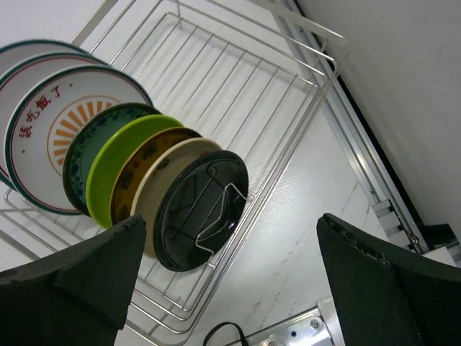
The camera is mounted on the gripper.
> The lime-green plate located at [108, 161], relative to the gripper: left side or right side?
Left.
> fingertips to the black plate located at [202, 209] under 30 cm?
Yes.
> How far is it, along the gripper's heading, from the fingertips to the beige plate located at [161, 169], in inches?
Approximately 4.5 in.
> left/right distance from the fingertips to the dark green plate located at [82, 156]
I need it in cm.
15.6 cm left.
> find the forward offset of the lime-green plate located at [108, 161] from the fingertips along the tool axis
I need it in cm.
Approximately 11.2 cm.
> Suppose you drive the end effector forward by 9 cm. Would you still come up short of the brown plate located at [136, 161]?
Yes.
